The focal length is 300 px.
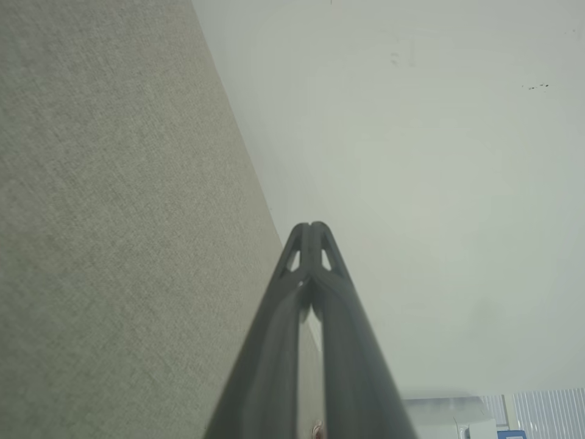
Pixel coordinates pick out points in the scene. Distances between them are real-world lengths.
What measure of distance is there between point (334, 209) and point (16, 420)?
61.6cm

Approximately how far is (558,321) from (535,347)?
0.434ft

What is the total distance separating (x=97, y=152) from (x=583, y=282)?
108.7 centimetres

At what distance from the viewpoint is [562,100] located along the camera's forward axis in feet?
1.66

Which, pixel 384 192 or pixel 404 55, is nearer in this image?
pixel 404 55

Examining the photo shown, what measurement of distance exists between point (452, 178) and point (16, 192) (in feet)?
2.23

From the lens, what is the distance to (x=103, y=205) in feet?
0.60

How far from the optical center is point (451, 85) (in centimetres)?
51.9

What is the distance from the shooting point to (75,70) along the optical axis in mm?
175

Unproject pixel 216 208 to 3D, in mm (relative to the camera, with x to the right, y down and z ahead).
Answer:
(-75, -12, 308)

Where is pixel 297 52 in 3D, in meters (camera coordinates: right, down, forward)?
(0.008, -0.296, 0.522)

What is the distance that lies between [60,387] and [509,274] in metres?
0.92

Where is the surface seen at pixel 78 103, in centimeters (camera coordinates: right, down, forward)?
(-12.0, -6.6, 17.5)

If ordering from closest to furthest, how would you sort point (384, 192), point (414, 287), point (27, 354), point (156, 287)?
point (27, 354), point (156, 287), point (384, 192), point (414, 287)

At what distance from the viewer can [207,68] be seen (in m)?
0.35

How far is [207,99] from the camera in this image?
333mm

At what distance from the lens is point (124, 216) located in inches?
7.71

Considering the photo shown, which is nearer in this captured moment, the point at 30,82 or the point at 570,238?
the point at 30,82

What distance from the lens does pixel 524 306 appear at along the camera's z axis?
0.81 metres

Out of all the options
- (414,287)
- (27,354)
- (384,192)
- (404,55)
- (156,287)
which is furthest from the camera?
(414,287)

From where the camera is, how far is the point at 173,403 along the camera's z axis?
0.21 metres

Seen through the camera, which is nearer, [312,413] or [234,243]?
[234,243]

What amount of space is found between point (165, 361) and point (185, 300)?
0.04m
